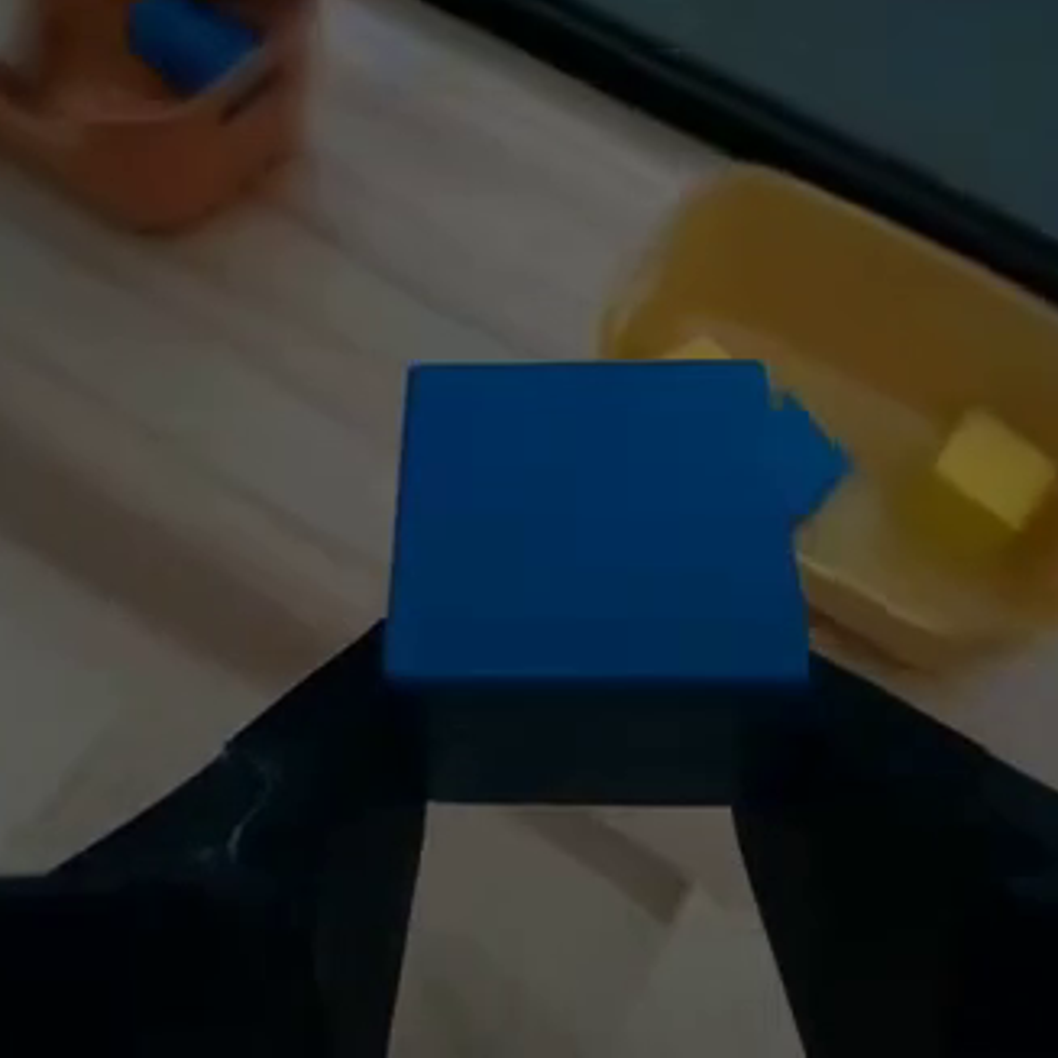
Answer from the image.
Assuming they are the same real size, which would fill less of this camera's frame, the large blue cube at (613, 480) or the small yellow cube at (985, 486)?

the small yellow cube

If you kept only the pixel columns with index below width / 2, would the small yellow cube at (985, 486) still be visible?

no

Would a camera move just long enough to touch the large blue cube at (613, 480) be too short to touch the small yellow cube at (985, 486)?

yes

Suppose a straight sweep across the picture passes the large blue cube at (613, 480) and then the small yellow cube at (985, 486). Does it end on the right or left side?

right

